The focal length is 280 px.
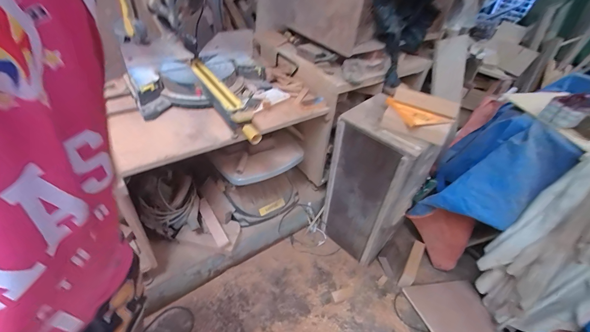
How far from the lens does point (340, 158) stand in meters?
1.20

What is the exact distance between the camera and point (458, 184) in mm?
1087

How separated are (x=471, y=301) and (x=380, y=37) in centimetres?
122.3

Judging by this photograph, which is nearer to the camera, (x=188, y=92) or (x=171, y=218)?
(x=188, y=92)

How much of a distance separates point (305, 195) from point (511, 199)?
34.44 inches

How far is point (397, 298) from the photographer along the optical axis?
1.32 meters

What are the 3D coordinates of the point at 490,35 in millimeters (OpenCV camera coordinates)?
(1551, -1030, 2204)

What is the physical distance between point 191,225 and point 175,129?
449 mm

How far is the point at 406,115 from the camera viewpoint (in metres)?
1.00

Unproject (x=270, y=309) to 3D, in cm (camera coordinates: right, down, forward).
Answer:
(-11.2, 66.2, 128.2)

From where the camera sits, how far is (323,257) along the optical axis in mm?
1491

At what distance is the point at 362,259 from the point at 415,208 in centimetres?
39.5

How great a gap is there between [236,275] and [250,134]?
0.84 meters

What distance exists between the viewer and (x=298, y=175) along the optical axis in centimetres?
152.2

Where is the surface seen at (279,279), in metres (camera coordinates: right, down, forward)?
(-0.081, 0.576, 1.406)

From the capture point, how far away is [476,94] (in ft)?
5.85

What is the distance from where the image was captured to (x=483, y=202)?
1.02 meters

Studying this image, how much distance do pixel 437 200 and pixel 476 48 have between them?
2.898 ft

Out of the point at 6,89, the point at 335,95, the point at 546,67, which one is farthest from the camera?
the point at 546,67

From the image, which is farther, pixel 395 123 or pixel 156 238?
pixel 156 238

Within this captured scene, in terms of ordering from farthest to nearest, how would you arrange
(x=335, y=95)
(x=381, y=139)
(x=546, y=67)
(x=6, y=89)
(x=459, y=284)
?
(x=546, y=67), (x=459, y=284), (x=335, y=95), (x=381, y=139), (x=6, y=89)

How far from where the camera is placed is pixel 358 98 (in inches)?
54.82

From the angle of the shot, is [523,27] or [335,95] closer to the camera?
[335,95]
